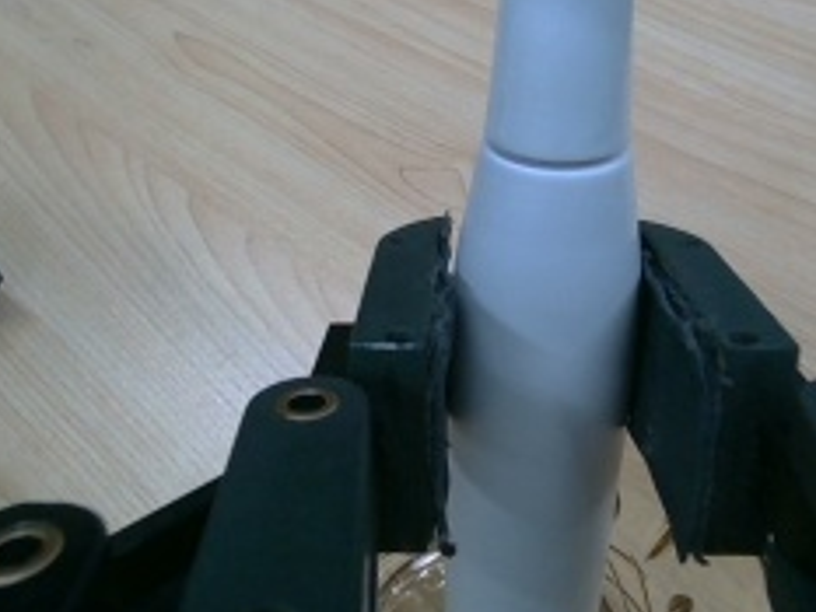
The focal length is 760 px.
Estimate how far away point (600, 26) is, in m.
0.08
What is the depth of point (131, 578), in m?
0.06
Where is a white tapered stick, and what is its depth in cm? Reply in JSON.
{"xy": [548, 246], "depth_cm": 8.3}
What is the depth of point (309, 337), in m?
0.23
